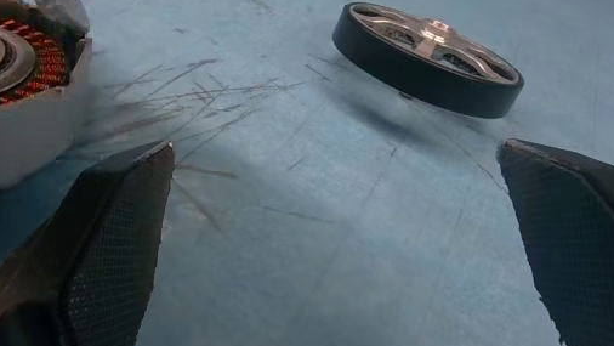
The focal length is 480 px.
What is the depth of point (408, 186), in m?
0.182
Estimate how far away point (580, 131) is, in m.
0.235
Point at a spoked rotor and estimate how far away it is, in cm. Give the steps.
Pixel: (427, 56)
Edges: (339, 16), (512, 102)
Size in pixels = √((512 - 339)² + (102 - 16)²) = 193 px
True size ≈ 7.9 cm
Depth = focal length × true size / size in pixels = 480 × 7.9 / 193 = 19.6 cm
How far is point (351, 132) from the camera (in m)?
0.198
